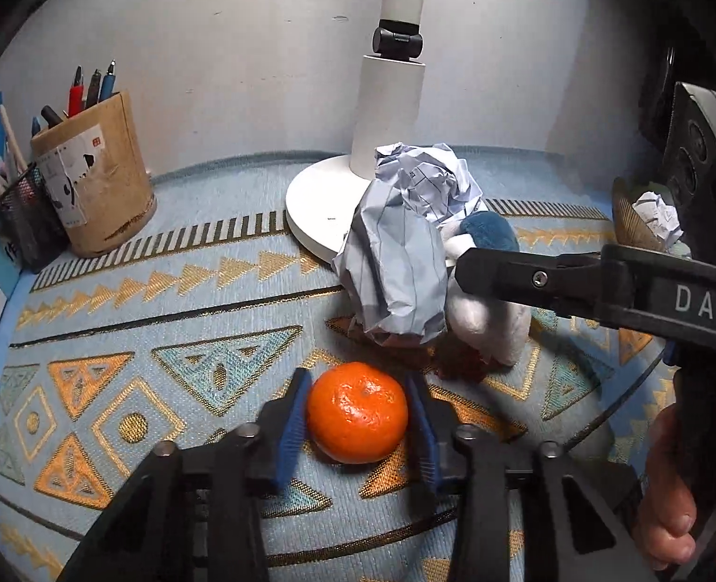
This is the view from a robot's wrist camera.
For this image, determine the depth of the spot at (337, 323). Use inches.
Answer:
5.9 in
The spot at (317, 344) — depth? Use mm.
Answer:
141 mm
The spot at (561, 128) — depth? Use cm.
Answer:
28.6 cm
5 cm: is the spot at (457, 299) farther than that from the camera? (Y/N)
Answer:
Y
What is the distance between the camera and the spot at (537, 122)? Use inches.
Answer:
10.9 in
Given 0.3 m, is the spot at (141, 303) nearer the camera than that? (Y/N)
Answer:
Y
